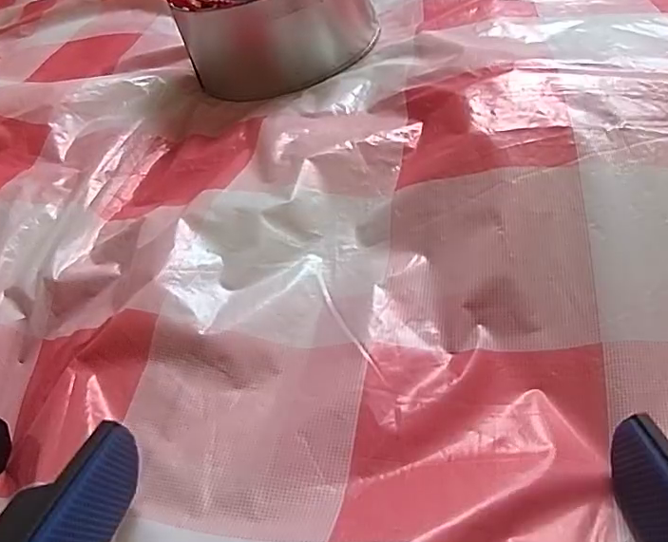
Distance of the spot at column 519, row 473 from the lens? 4.3in
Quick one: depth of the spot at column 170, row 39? 12.1in
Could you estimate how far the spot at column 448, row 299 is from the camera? 5.7in
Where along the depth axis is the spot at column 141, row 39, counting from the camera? 12.2in
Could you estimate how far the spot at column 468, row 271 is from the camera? 5.8in
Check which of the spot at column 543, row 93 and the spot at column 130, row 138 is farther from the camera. The spot at column 130, row 138
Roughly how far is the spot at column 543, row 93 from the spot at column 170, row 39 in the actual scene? 8.6in
